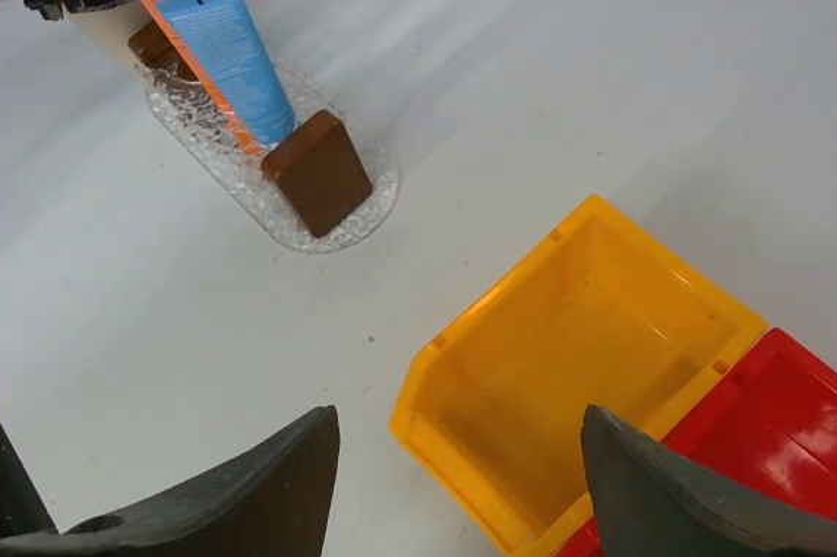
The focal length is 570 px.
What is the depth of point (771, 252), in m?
0.38
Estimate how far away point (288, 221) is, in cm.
44.0
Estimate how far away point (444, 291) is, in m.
0.41
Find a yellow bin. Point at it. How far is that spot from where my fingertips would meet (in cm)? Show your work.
Where the fingertips would meet: pixel (458, 419), depth ≈ 14.9 cm
Yellow bin: pixel (600, 317), depth ≈ 38.0 cm
Forward = object depth − fingertip depth = 38.0 − 14.9 = 23.1 cm
Right of the fingertips ≈ 9.2 cm
Down from the fingertips ≈ -4.1 cm
Straight-line distance = √(forward² + right² + down²) = √(23.1² + 9.2² + (-4.1)²) = 25.2 cm
